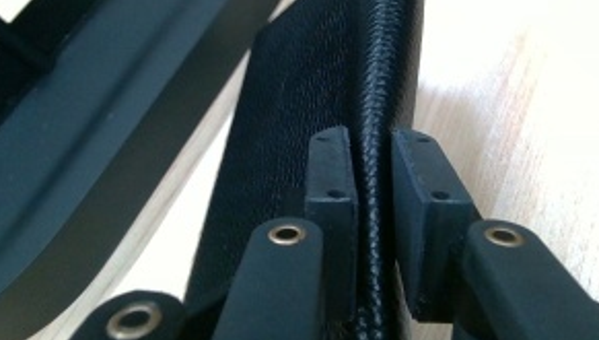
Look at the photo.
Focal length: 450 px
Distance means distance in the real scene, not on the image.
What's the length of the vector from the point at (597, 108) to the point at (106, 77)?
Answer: 25.0 cm
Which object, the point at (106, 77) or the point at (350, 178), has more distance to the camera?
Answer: the point at (106, 77)
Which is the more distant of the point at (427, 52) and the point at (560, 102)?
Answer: the point at (427, 52)
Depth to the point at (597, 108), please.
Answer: 14.8 cm
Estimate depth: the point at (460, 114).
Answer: 16.7 cm
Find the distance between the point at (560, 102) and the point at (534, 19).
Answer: 4.2 cm
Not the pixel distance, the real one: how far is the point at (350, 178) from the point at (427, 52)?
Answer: 12.3 cm
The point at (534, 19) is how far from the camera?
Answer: 17.3 cm
